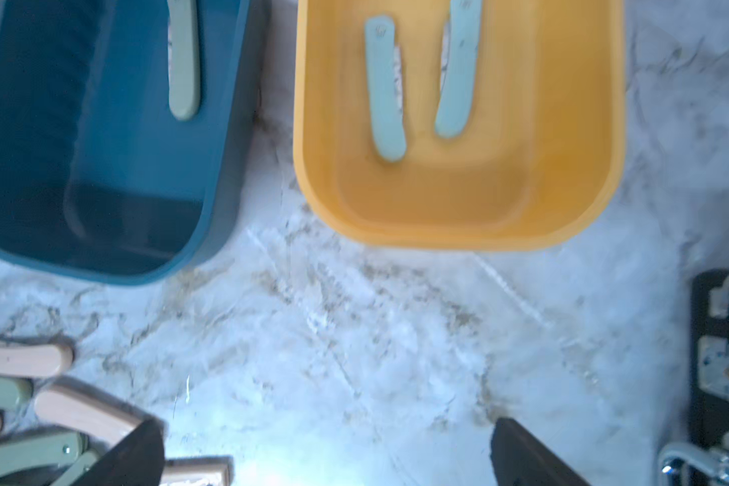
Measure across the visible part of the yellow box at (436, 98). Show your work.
Real span ~ 16.3 cm
Opposite edges: (295, 98), (624, 98)
Span in the image = 624 - 295 = 329 px
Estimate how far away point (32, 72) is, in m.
0.23
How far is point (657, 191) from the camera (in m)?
0.22
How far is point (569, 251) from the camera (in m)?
0.22
